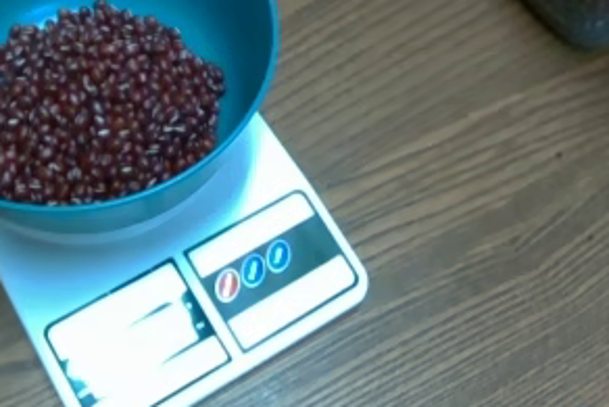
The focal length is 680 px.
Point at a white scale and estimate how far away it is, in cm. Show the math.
Location: (163, 303)
Edge pixels: (28, 332), (311, 189)
Size in pixels = √((311 − 28)² + (332 − 189)²) = 317 px
Real size ≈ 15.0 cm
Depth = focal length × real size ÷ size in pixels = 680 × 15.0 ÷ 317 = 32.2 cm
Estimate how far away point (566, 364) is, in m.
0.332
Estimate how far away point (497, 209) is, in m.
0.364
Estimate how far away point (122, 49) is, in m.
0.332
